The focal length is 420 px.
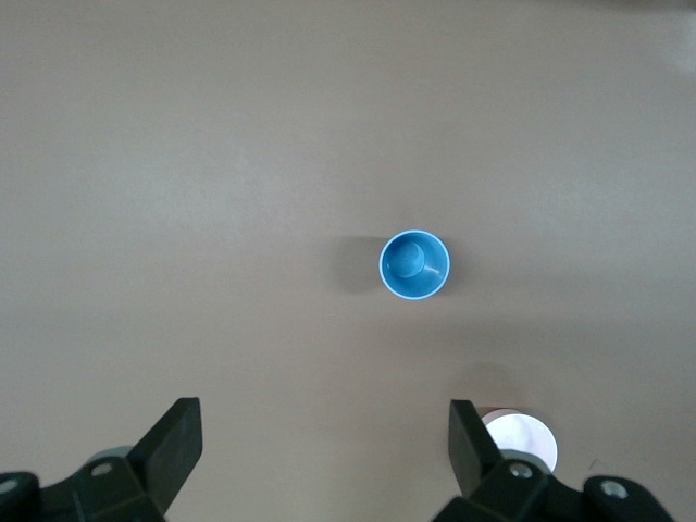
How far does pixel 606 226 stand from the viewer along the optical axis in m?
0.602

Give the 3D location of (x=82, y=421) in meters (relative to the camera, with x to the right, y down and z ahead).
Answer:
(-0.406, 0.235, 0.630)

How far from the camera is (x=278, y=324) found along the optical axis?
0.617 m

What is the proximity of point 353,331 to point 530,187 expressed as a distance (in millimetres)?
327

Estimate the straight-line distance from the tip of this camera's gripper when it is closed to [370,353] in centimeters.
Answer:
46.2

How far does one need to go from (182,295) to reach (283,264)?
0.156 m

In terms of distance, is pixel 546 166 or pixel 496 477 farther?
pixel 546 166

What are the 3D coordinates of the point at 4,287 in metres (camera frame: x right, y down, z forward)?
(-0.511, 0.032, 0.616)

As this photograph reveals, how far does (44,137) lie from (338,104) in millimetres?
426

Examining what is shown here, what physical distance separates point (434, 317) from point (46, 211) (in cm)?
58.5

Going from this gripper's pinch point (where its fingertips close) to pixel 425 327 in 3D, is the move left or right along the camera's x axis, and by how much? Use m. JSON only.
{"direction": "right", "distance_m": 0.119}

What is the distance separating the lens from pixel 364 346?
2.030 feet

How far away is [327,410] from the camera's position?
2.053 feet

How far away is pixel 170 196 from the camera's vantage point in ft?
1.983

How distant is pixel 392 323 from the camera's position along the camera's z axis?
2.023 ft

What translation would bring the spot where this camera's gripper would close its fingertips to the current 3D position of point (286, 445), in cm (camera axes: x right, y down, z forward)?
(-8.7, 20.7, 46.6)

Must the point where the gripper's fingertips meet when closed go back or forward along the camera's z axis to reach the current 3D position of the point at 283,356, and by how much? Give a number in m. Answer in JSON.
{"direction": "forward", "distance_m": 0.456}

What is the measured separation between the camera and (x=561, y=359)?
61.7 cm

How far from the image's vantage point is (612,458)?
62.7cm

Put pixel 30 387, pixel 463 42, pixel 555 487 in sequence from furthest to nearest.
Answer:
pixel 30 387, pixel 463 42, pixel 555 487

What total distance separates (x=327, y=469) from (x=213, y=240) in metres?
0.380

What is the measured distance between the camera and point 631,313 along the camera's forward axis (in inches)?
24.06

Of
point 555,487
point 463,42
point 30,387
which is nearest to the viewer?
point 555,487

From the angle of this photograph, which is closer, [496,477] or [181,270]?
[496,477]

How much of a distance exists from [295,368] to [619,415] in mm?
488

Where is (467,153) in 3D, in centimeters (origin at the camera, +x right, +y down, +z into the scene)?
(16.4, -15.9, 59.7)
